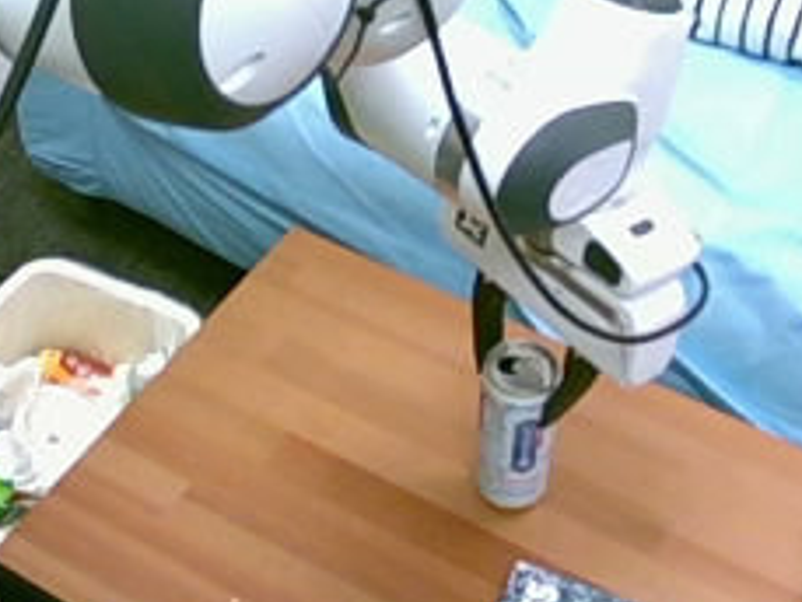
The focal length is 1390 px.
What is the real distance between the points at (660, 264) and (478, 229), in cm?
15.8
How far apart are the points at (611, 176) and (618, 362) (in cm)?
15.5
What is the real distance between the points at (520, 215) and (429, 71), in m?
0.098
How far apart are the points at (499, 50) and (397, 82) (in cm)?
6.1
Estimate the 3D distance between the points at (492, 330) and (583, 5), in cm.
30.8
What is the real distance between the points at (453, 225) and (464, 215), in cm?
1.7
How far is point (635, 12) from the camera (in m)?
0.786
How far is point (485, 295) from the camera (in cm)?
102.2
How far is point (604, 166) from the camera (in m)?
0.795
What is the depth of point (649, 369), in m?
0.908
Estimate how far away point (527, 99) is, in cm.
77.0
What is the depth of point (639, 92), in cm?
81.1
